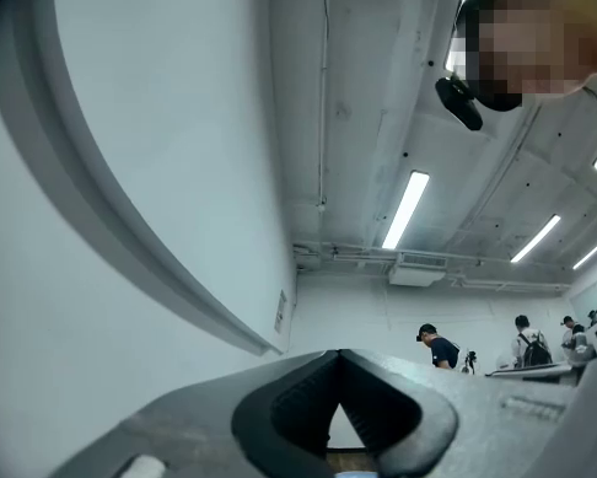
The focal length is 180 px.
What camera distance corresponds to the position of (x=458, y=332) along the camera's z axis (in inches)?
92.14

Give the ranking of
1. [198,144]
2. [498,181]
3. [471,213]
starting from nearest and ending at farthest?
1. [198,144]
2. [498,181]
3. [471,213]

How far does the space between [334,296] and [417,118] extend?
117.34 inches

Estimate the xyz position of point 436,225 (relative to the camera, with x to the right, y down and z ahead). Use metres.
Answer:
(2.257, -0.267, 2.517)

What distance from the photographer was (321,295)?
325.3cm

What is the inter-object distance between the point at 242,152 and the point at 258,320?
138.7 cm

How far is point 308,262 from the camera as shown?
332.8cm

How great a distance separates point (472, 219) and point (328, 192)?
240.6cm

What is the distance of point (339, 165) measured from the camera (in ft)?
7.022

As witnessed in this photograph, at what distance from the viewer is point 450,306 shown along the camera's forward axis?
2701 mm

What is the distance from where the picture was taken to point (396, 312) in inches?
111.62

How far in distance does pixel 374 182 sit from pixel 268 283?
177.6cm

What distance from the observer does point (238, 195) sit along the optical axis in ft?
4.048

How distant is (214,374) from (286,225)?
6.323 feet

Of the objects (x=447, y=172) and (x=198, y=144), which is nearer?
(x=198, y=144)

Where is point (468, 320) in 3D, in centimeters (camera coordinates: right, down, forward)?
(326.8, 156.8, 243.9)

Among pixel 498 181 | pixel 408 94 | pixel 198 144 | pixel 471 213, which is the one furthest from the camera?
pixel 471 213

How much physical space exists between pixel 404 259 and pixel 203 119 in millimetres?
2962

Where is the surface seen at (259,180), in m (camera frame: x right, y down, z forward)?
(-0.333, -0.498, 1.557)

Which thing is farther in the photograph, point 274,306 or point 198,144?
point 274,306

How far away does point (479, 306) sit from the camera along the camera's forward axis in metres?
2.551

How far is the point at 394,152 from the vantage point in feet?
5.929

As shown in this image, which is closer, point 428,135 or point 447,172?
point 428,135
